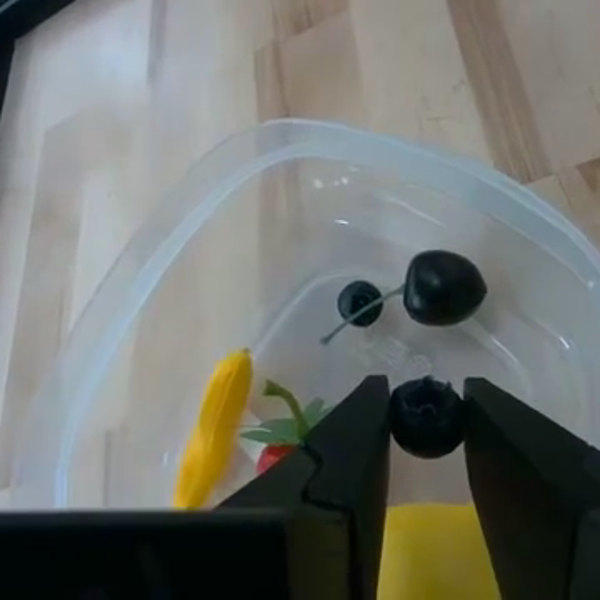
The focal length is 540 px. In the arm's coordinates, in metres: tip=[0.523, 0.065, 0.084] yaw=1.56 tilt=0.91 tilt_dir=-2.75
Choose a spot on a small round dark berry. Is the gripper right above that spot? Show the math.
Small round dark berry: pixel (427, 409)
Spot straight below the gripper: (427, 399)
Offset right in the picture ≈ 0.004 m
Offset up in the picture ≈ -0.005 m
Picture right, in the arm's axes = (cos(yaw), sin(yaw)) = (cos(1.56), sin(1.56)) = (0.011, 1.000)
Picture up, in the arm's axes = (-sin(yaw), cos(yaw)) = (-1.000, 0.011)
Move = offset right × picture right + offset up × picture up = 0.004 × (0.011, 1.000) + (-0.005) × (-1.000, 0.011) = (0.005, 0.004) m
Target = tip + move = (0.523, 0.065) + (0.005, 0.004) = (0.528, 0.069) m
Length of the move = √(0.005² + 0.004²) = 0.006 m
Lined up (within 0.02 m)? 0.006 < 0.02, so yes
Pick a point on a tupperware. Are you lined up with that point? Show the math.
Tupperware: pixel (339, 217)
Spot straight below the gripper: (427, 399)
Offset right in the picture ≈ -0.054 m
Offset up in the picture ≈ 0.095 m
Picture right, in the arm's axes = (cos(yaw), sin(yaw)) = (cos(1.56), sin(1.56)) = (0.011, 1.000)
Picture up, in the arm's axes = (-sin(yaw), cos(yaw)) = (-1.000, 0.011)
Move = offset right × picture right + offset up × picture up = -0.054 × (0.011, 1.000) + 0.095 × (-1.000, 0.011) = (-0.096, -0.053) m
Target = tip + move = (0.523, 0.065) + (-0.096, -0.053) = (0.427, 0.012) m
Length of the move = √((-0.096)² + (-0.053)²) = 0.110 m
Lined up (within 0.02 m)? 0.110 ≥ 0.02, so no
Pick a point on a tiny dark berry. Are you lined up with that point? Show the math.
Tiny dark berry: pixel (360, 304)
Spot straight below the gripper: (427, 399)
Offset right in the picture ≈ -0.040 m
Offset up in the picture ≈ 0.051 m
Picture right, in the arm's axes = (cos(yaw), sin(yaw)) = (cos(1.56), sin(1.56)) = (0.011, 1.000)
Picture up, in the arm's axes = (-sin(yaw), cos(yaw)) = (-1.000, 0.011)
Move = offset right × picture right + offset up × picture up = -0.040 × (0.011, 1.000) + 0.051 × (-1.000, 0.011) = (-0.051, -0.039) m
Target = tip + move = (0.523, 0.065) + (-0.051, -0.039) = (0.472, 0.026) m
Length of the move = √((-0.051)² + (-0.039)²) = 0.064 m
Lined up (within 0.02 m)? 0.064 ≥ 0.02, so no
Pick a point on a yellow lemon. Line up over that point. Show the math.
Yellow lemon: pixel (422, 550)
Spot straight below the gripper: (427, 399)
Offset right in the picture ≈ -0.013 m
Offset up in the picture ≈ -0.027 m
Picture right, in the arm's axes = (cos(yaw), sin(yaw)) = (cos(1.56), sin(1.56)) = (0.011, 1.000)
Picture up, in the arm's axes = (-sin(yaw), cos(yaw)) = (-1.000, 0.011)
Move = offset right × picture right + offset up × picture up = -0.013 × (0.011, 1.000) + (-0.027) × (-1.000, 0.011) = (0.027, -0.013) m
Target = tip + move = (0.523, 0.065) + (0.027, -0.013) = (0.550, 0.052) m
Length of the move = √(0.027² + (-0.013)²) = 0.030 m
Lined up before moving (within 0.02 m)? 0.030 ≥ 0.02, so no
